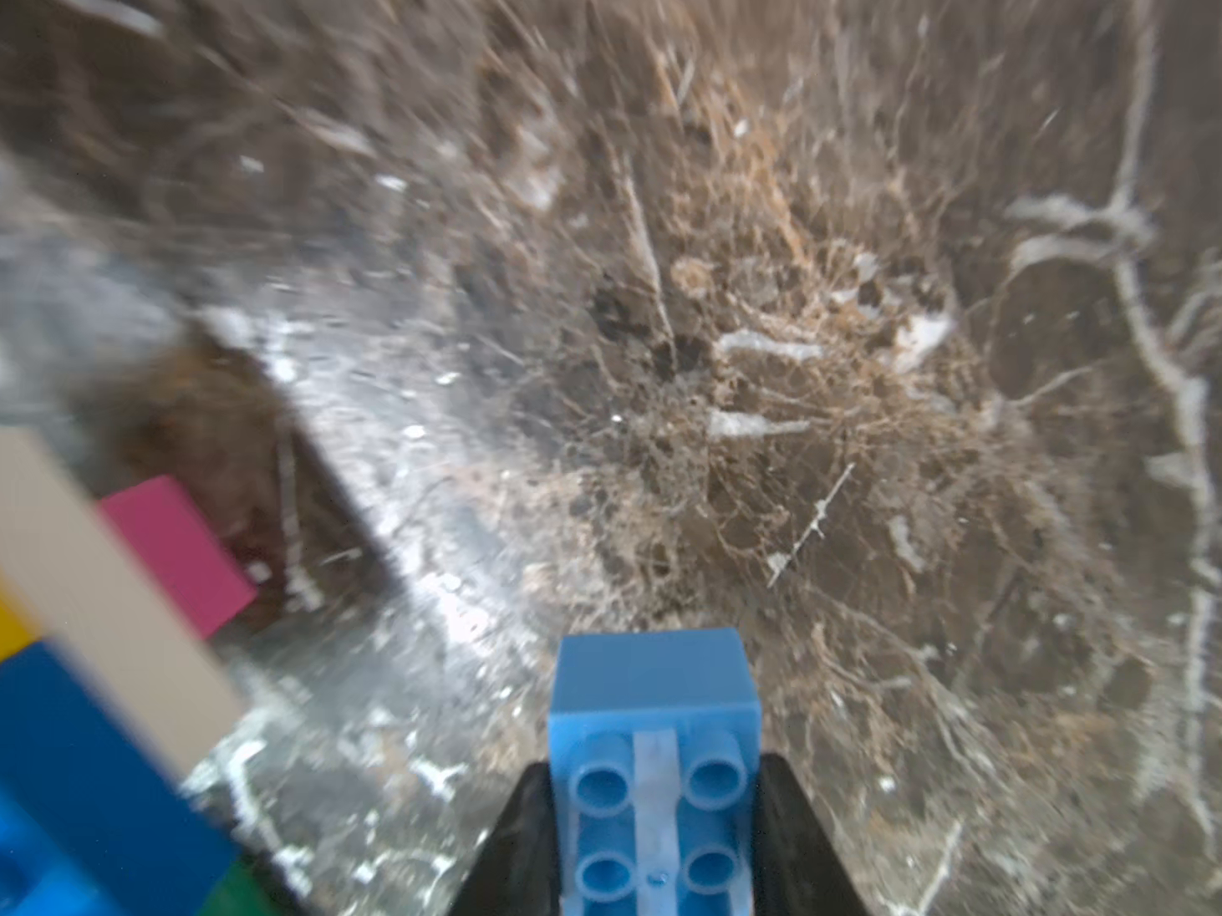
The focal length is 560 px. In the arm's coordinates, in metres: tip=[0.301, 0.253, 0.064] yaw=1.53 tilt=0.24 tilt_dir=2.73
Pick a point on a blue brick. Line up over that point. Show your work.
Blue brick: at (654, 697)
Where the gripper would land: (657, 793)
Error right in the picture ≈ -0.002 m
Error up in the picture ≈ 0.021 m
Picture right, in the arm's axes = (cos(yaw), sin(yaw)) = (cos(1.53), sin(1.53)) = (0.041, 0.999)
Picture up, in the arm's axes = (-sin(yaw), cos(yaw)) = (-0.999, 0.041)
Move = error right × picture right + error up × picture up = -0.002 × (0.041, 0.999) + 0.021 × (-0.999, 0.041) = (-0.021, -0.001) m
New position = tip + move = (0.301, 0.253) + (-0.021, -0.001) = (0.280, 0.252) m
Distance to move = √((-0.021)² + (-0.001)²) = 0.021 m
Lined up before the move (within 0.02 m)? 0.021 ≥ 0.02, so no
